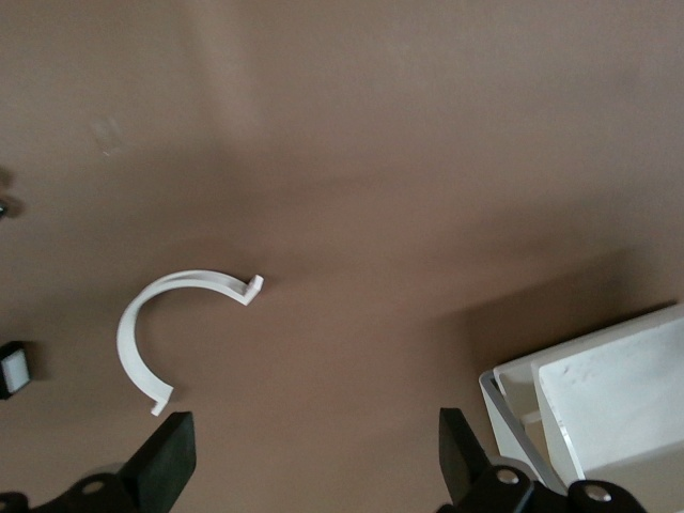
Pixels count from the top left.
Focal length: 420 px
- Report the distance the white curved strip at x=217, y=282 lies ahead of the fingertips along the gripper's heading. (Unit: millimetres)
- 253 mm
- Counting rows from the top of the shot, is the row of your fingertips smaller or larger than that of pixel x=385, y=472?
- Smaller
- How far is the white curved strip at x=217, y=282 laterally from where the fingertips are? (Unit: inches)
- Left 4.7 in
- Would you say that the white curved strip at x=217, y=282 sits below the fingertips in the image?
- No
